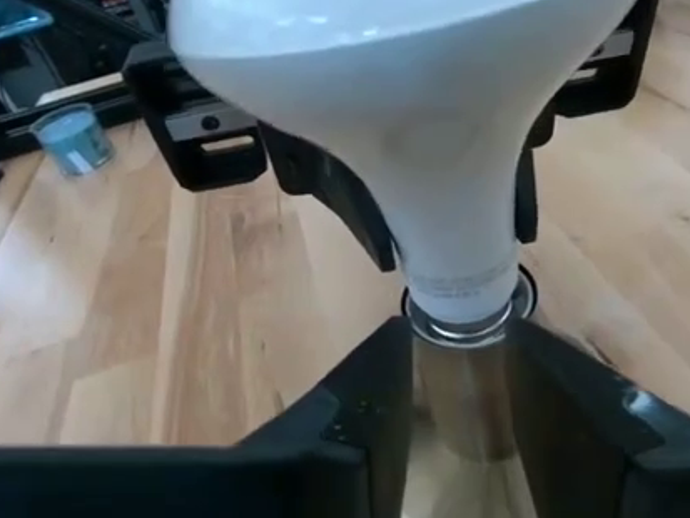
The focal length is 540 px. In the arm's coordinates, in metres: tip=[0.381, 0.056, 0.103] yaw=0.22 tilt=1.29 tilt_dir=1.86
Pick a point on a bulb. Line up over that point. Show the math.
Bulb: at (396, 44)
Where the gripper would land: (461, 331)
Error right in the picture ≈ 0.002 m
Error up in the picture ≈ -0.004 m
Picture right, in the arm's axes = (cos(yaw), sin(yaw)) = (cos(0.22), sin(0.22)) = (0.976, 0.218)
Picture up, in the arm's axes = (-sin(yaw), cos(yaw)) = (-0.218, 0.976)
Move = error right × picture right + error up × picture up = 0.002 × (0.976, 0.218) + (-0.004) × (-0.218, 0.976) = (0.003, -0.003) m
Target = tip + move = (0.381, 0.056) + (0.003, -0.003) = (0.384, 0.053) m
Length of the move = √(0.003² + (-0.003)²) = 0.004 m
Lined up already (within 0.02 m)? 0.004 < 0.02, so yes
